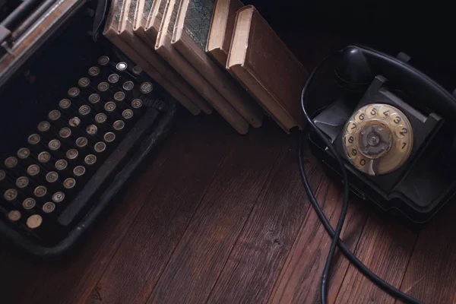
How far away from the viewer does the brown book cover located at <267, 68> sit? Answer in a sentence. Its depth is about 90.4 cm.
